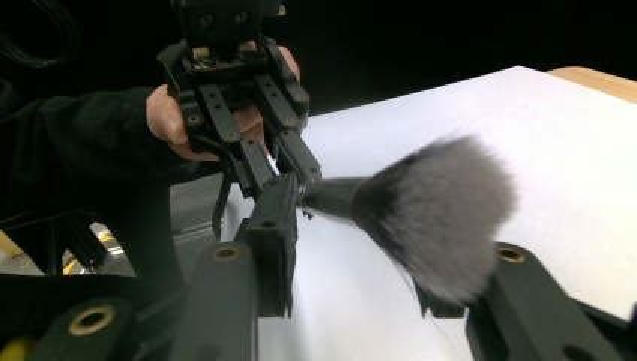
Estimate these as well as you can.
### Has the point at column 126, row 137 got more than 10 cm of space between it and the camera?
yes

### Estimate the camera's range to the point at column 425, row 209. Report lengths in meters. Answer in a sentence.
From the viewpoint of this photo, the point at column 425, row 209 is 0.072 m away.

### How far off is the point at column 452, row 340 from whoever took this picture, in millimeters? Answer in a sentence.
From the viewpoint of this photo, the point at column 452, row 340 is 205 mm away.

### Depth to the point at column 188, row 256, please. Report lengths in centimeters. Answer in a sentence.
Along the camera's viewing axis, the point at column 188, row 256 is 132.4 cm out.

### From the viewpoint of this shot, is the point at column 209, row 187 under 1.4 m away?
no

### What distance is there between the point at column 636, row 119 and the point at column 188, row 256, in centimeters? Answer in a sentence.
The straight-line distance between the point at column 636, row 119 and the point at column 188, row 256 is 135.9 cm.

